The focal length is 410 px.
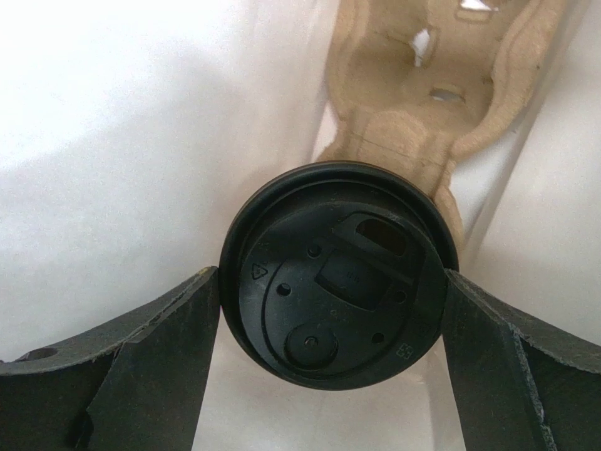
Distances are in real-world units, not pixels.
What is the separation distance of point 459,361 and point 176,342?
0.083 meters

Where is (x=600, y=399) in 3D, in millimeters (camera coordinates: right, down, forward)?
(45, 26, 56)

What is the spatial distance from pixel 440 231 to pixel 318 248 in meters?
0.043

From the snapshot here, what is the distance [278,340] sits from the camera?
0.142 m

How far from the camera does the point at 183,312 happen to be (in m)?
0.111

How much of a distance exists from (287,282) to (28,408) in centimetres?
8.5

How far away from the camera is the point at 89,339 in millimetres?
86

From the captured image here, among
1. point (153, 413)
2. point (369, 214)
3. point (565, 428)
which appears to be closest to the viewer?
point (565, 428)

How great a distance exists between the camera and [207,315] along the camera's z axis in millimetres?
131

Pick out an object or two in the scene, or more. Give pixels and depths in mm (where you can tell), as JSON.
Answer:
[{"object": "brown pulp cup carrier", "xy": [417, 123]}, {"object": "takeout coffee", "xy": [333, 282], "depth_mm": 136}]

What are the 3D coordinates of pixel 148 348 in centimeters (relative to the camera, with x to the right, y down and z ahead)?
(-3.3, 2.7, 9.1)

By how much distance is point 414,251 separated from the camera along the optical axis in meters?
0.131

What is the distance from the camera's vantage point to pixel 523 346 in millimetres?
80

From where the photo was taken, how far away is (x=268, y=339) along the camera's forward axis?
0.142 meters

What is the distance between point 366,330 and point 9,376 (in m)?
0.105

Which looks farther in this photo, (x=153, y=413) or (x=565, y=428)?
(x=153, y=413)

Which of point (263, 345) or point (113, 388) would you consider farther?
point (263, 345)

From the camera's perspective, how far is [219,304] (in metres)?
0.145
